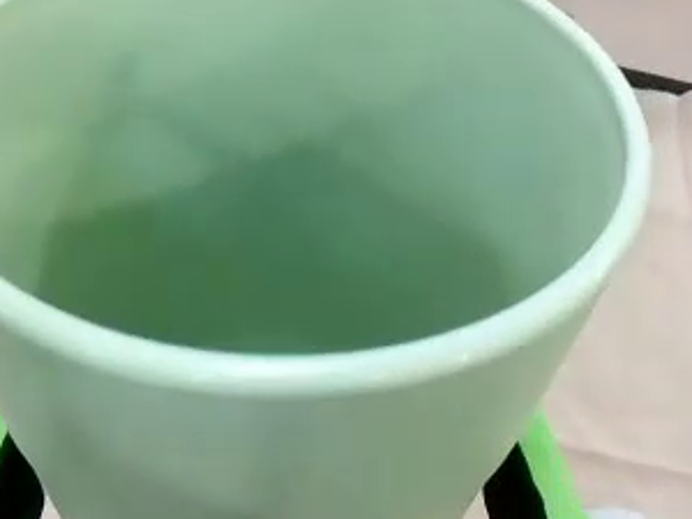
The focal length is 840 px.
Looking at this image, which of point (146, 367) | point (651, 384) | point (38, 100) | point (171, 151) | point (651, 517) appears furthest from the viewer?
point (651, 384)

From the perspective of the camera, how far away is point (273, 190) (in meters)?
0.13

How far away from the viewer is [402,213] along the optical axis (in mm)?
127

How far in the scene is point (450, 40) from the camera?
0.354 feet

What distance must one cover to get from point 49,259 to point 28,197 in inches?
0.48

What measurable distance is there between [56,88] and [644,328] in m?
0.24

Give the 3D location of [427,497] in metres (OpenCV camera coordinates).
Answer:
(0.008, 0.024, 0.081)

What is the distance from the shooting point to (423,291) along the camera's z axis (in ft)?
0.43

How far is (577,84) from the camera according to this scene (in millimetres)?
93

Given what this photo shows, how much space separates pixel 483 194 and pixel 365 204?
0.02 meters

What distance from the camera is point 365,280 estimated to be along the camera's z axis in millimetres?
138

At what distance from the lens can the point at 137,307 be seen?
136mm

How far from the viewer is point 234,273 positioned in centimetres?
14.2

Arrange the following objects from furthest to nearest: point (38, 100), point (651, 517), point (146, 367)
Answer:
point (651, 517), point (38, 100), point (146, 367)

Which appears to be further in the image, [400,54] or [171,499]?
[400,54]

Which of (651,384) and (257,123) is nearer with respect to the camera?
(257,123)

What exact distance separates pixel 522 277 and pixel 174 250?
5.7cm

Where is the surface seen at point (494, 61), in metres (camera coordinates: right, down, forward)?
(0.019, -0.025, 0.105)

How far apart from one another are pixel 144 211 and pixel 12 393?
0.06 m

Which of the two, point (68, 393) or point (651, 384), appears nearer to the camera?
point (68, 393)

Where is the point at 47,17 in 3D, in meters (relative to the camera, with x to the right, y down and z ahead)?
(-0.037, -0.030, 0.097)

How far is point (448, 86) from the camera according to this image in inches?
4.39

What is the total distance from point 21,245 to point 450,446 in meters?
0.07
